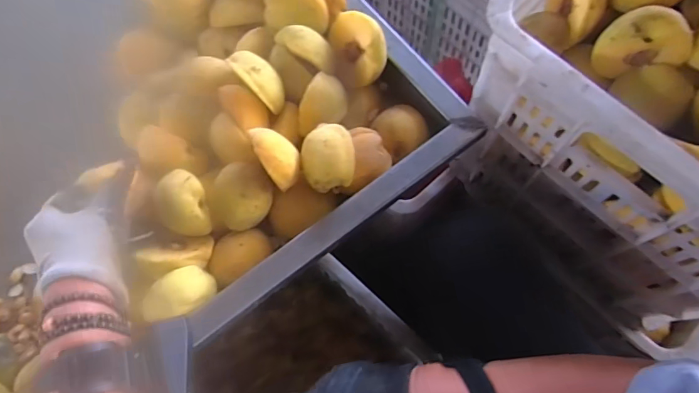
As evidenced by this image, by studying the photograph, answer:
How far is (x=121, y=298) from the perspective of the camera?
35.0 centimetres

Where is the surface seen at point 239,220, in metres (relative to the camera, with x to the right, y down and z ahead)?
(-0.105, 0.024, 0.429)

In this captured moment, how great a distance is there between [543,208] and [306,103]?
0.295 m

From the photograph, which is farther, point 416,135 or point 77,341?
point 416,135

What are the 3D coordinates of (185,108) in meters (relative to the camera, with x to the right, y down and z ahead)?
(-0.166, -0.088, 0.465)

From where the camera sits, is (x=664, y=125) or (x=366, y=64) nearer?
(x=664, y=125)

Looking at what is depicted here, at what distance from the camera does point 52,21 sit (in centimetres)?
92.5

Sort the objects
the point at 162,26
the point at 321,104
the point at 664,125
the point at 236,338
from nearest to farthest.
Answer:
the point at 664,125
the point at 321,104
the point at 162,26
the point at 236,338

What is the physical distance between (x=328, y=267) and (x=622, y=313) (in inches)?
14.81

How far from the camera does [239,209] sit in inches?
16.70

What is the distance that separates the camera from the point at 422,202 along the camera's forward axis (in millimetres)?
607

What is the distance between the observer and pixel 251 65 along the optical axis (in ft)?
1.436

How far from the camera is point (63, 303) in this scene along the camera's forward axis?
0.316 m

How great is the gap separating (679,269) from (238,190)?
0.419 metres

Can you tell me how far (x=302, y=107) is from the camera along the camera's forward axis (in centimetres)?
44.2

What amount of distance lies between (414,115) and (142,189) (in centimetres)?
27.9

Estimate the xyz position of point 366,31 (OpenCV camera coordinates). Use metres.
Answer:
(0.017, -0.164, 0.454)

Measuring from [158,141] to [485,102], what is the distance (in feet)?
1.096

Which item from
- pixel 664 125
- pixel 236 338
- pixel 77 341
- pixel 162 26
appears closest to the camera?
pixel 77 341

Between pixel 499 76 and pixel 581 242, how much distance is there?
22.2 centimetres

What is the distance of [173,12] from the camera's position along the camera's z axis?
528mm

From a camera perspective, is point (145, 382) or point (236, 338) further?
point (236, 338)

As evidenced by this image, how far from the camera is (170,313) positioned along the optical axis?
0.389 meters
